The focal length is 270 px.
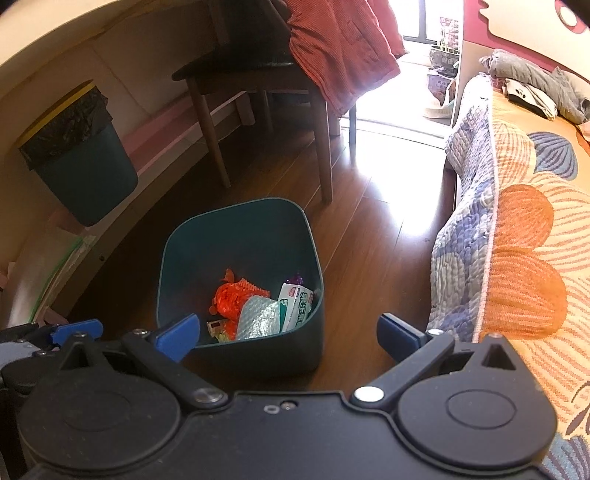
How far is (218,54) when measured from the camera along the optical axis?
2.059 ft

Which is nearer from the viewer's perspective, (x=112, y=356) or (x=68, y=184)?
(x=112, y=356)

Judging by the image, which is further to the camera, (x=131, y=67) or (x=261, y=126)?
(x=261, y=126)

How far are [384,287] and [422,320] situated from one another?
11.6cm

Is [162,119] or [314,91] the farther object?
[162,119]

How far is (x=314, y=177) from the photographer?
0.846m

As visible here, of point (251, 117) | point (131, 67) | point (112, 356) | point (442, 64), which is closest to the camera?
point (112, 356)

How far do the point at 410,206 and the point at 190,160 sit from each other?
0.832 meters

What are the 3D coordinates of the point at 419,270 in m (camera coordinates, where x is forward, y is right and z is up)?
(0.596, 0.315, -0.047)

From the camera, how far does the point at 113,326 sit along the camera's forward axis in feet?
2.116

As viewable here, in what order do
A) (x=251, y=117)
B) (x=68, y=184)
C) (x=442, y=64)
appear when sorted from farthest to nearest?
(x=442, y=64)
(x=251, y=117)
(x=68, y=184)

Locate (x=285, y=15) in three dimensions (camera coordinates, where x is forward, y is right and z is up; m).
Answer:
(0.679, -0.009, 0.803)

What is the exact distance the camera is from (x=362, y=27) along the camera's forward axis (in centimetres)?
38.8

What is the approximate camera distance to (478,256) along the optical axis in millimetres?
229

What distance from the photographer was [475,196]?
0.912ft

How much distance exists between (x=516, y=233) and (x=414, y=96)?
130.3cm

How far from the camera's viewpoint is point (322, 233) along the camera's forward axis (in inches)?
27.76

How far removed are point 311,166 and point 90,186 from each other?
26.42 inches

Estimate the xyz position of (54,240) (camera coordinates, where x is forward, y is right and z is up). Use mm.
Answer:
(485, -572, 25)

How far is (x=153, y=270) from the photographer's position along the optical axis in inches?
29.17

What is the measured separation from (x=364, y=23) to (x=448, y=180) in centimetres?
57.3

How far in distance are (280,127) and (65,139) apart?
2.859ft

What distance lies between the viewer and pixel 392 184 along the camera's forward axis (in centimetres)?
77.8
